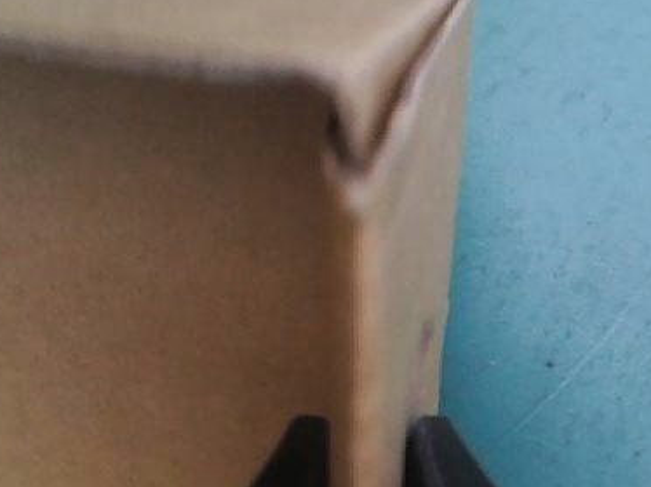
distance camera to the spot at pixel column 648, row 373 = 21 cm
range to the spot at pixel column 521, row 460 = 22 cm
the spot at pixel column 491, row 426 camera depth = 22 cm
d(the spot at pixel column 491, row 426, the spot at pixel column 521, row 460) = 1 cm
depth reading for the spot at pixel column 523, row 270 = 22 cm
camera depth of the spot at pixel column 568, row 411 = 22 cm
